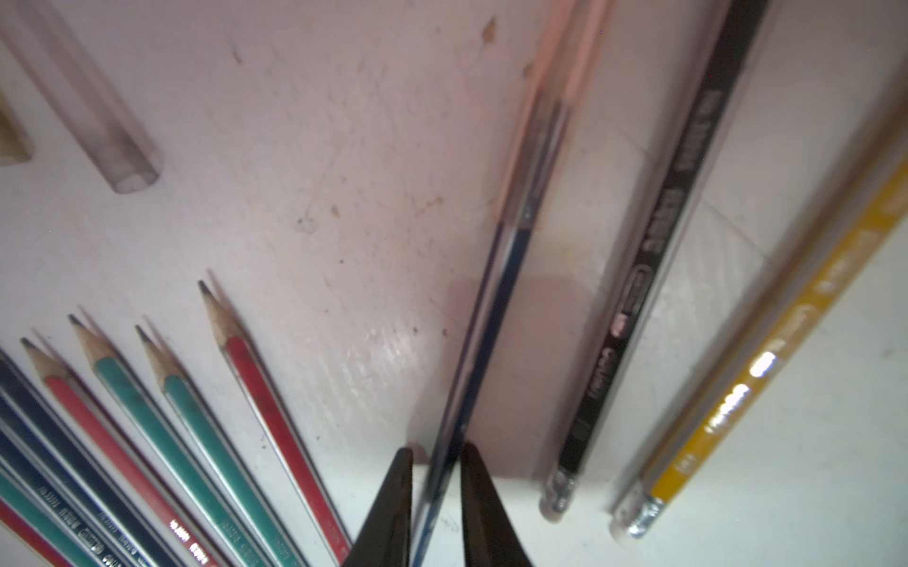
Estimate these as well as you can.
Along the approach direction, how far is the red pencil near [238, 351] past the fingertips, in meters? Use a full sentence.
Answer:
Along where the gripper points, the separation between its tips and the red pencil near [238, 351] is 0.015 meters.
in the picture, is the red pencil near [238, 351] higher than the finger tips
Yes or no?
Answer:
Yes.
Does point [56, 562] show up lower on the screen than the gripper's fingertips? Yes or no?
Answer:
Yes.
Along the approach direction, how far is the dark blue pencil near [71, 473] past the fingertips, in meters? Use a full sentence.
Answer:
Along where the gripper points, the separation between its tips and the dark blue pencil near [71, 473] is 0.026 meters.
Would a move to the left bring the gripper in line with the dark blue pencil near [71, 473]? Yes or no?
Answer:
Yes.
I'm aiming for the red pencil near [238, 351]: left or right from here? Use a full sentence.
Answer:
To center on the red pencil near [238, 351], the arm must translate left.
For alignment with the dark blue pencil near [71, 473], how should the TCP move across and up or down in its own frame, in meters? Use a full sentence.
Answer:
The alignment correction needed for the dark blue pencil near [71, 473] in the end effector's frame is 0.164 meters left and 0.045 meters down.
